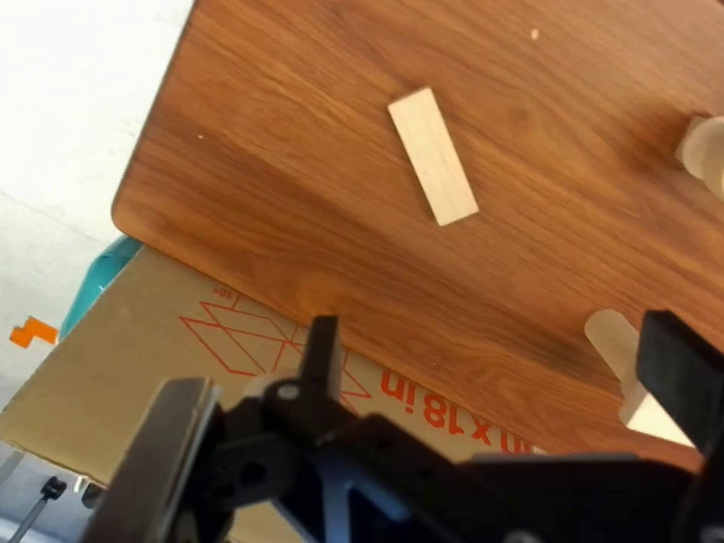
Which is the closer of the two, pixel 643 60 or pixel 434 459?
pixel 434 459

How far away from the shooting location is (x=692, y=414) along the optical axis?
0.129 m

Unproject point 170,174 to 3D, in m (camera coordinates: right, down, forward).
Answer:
(-0.135, -0.068, 0.401)

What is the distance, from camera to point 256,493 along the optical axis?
0.382 ft

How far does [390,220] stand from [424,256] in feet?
0.124

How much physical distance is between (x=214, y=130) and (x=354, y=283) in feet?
0.481

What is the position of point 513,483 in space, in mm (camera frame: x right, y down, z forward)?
(25, 35, 89)

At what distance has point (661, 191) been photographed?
37.3cm

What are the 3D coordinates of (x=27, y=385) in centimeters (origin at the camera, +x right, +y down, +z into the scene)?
(-17.7, 6.1, 30.6)

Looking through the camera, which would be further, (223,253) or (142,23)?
(142,23)

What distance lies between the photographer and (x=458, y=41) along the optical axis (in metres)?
0.344

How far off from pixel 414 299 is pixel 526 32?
0.201 meters

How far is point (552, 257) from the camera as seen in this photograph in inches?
15.78

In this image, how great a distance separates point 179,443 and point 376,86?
305 mm

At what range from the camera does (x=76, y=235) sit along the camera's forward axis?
1.380 metres

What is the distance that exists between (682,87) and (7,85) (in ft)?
4.346

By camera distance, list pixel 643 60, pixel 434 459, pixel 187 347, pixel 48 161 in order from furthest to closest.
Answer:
pixel 48 161, pixel 187 347, pixel 643 60, pixel 434 459

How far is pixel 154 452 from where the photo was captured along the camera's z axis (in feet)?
0.319

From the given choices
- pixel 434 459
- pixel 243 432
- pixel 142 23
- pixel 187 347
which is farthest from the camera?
pixel 142 23

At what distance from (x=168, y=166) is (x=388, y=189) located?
0.155 metres

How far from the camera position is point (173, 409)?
0.352 feet

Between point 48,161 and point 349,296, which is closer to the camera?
point 349,296

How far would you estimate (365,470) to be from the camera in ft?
0.281
